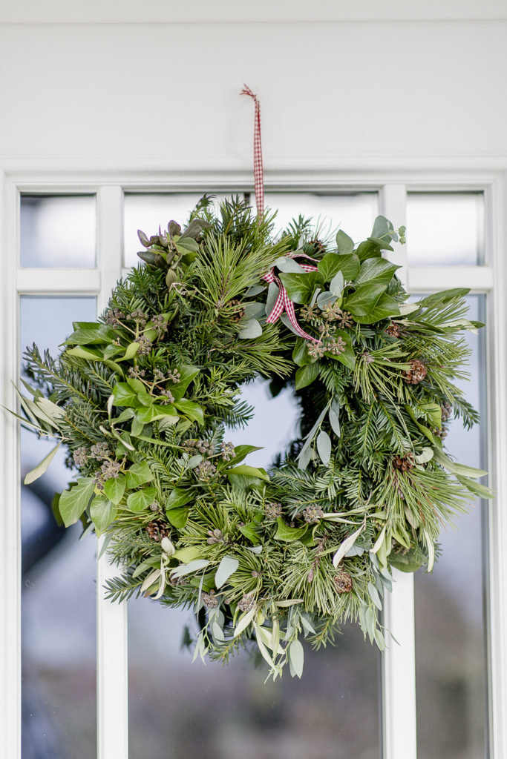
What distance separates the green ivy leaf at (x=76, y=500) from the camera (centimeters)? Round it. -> 50 centimeters
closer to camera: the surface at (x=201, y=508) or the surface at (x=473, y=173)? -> the surface at (x=201, y=508)
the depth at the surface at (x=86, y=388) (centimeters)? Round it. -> 51 centimeters
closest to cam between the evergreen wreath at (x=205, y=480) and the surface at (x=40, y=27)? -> the evergreen wreath at (x=205, y=480)
